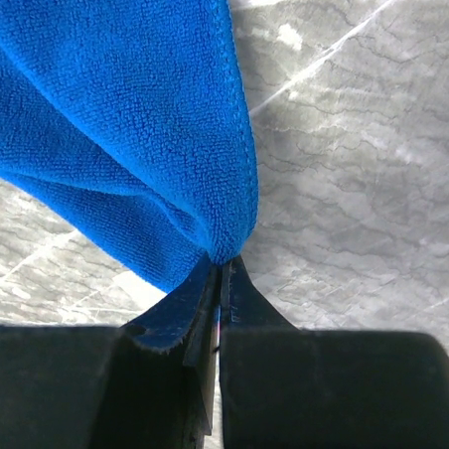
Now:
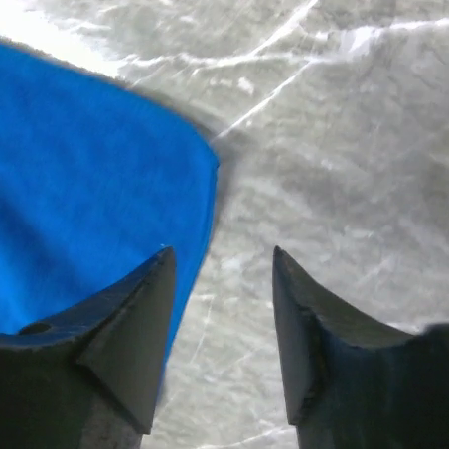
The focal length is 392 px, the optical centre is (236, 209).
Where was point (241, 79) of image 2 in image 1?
[283, 29]
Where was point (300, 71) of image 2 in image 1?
[377, 11]
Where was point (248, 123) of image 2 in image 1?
[292, 95]
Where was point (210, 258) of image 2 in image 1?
hidden
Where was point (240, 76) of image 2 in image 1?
[282, 24]
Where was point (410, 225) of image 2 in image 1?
out of view
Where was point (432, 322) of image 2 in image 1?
out of view
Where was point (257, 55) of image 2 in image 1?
out of view
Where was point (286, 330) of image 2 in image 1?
on the gripper
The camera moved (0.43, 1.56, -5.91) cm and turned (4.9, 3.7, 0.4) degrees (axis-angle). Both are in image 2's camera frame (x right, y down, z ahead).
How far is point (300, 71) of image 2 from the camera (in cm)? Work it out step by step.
In image 1: (377, 11)
Lens distortion: small
Without the rotation = (377, 11) rotated by (-4.9, -3.7, -0.4) degrees = (343, 54)
Parallax in x = 343 - 300 = 43 px
Pixels from centre = 343 - 236 = 107 px
Depth = (focal length × move right - pixels from centre × move ahead) / parallax = (392 × 0.43 - 107 × (-5.91)) / 43 = (168.56 - (-632.37)) / 43 = 800.93 / 43 = 18.6 cm
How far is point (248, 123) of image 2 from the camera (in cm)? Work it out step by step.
In image 1: (292, 95)
Lens distortion: small
Without the rotation = (292, 95) rotated by (-4.9, -3.7, -0.4) degrees = (265, 131)
Parallax in x = 265 - 248 = 17 px
Pixels from centre = 265 - 236 = 29 px
Depth = (focal length × move right - pixels from centre × move ahead) / parallax = (392 × 0.43 - 29 × (-5.91)) / 17 = (168.56 - (-171.39)) / 17 = 339.95 / 17 = 20.0 cm
